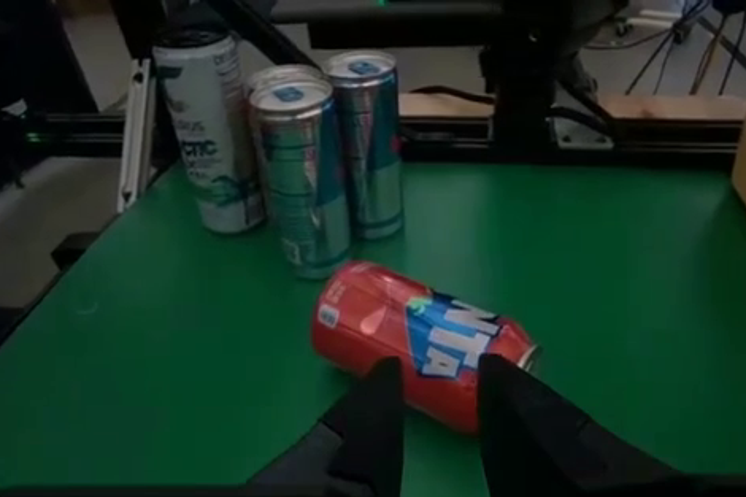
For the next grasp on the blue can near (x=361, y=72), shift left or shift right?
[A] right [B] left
[B]
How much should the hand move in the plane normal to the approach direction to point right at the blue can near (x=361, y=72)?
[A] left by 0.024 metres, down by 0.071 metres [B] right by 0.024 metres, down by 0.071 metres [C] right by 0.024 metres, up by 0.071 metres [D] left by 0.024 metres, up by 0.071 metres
[D]
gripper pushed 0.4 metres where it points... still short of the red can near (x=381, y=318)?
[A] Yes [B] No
[B]
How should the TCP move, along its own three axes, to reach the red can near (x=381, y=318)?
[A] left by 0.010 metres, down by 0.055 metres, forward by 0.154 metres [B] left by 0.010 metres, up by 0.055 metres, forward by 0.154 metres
[A]
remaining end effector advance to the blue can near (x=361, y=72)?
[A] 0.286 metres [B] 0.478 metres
[A]
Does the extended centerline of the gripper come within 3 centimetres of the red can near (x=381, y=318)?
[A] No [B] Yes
[A]
